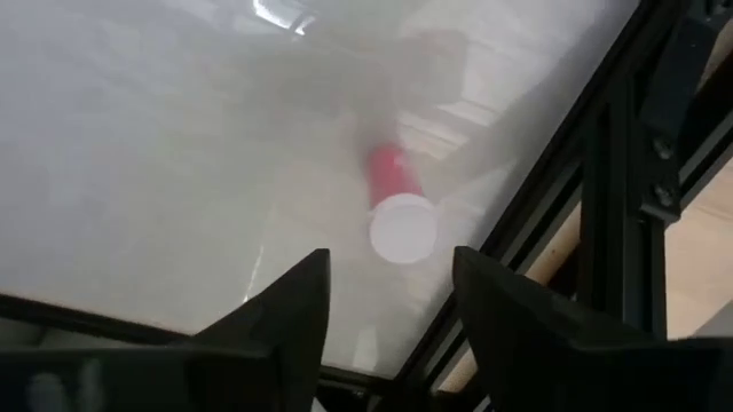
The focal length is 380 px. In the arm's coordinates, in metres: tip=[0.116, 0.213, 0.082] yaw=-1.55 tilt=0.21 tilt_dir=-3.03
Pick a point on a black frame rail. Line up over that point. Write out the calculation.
Black frame rail: at (624, 172)
Where the gripper would land: (380, 141)
Error right in the picture ≈ 0.086 m
Error up in the picture ≈ 0.011 m (measured in the arm's xy plane; from this camera angle, the point appears below the landing spot)
Picture right, in the arm's axes = (cos(yaw), sin(yaw)) = (cos(-1.55), sin(-1.55)) = (0.021, -1.000)
Picture up, in the arm's axes = (-sin(yaw), cos(yaw)) = (1.000, 0.021)
Move = error right × picture right + error up × picture up = 0.086 × (0.021, -1.000) + 0.011 × (1.000, 0.021) = (0.013, -0.086) m
New position = tip + move = (0.116, 0.213) + (0.013, -0.086) = (0.129, 0.127) m
Distance to move = √(0.013² + (-0.086)²) = 0.087 m
Lined up already (within 0.02 m)? 0.087 ≥ 0.02, so no
